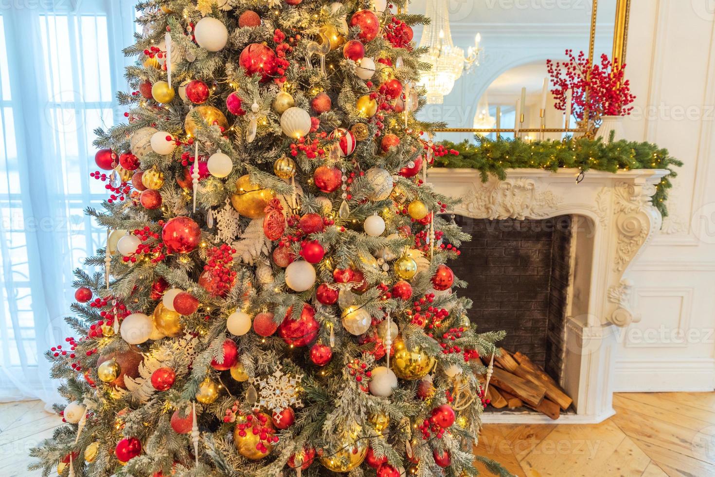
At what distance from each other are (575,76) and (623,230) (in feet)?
2.86

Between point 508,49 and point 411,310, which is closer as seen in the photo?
point 411,310

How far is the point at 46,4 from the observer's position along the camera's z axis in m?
2.30

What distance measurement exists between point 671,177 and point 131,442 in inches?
113

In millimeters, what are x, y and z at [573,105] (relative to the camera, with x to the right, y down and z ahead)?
(1170, -720, 2441)

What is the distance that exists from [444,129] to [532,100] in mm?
505

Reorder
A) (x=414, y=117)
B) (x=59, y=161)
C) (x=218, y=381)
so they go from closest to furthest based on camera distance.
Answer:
(x=218, y=381) → (x=414, y=117) → (x=59, y=161)

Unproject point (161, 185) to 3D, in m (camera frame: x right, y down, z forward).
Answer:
(-0.53, -0.14, 1.23)

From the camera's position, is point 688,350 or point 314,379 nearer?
point 314,379

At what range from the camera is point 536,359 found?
2.86 meters

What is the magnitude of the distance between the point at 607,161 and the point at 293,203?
176cm

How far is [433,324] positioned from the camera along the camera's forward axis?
1370mm

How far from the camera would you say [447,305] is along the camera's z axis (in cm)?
146

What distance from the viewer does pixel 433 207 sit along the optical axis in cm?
140

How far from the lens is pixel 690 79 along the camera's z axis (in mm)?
2531

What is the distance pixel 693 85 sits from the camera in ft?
8.32

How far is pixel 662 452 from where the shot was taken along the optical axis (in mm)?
2180

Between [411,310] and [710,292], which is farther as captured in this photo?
[710,292]

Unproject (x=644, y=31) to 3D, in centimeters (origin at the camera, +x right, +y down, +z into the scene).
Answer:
(158, -113, 248)

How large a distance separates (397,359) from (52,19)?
246 centimetres

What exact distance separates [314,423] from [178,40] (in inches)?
40.9

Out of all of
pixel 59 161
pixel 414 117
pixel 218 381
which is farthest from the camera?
pixel 59 161

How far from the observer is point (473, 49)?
2408mm
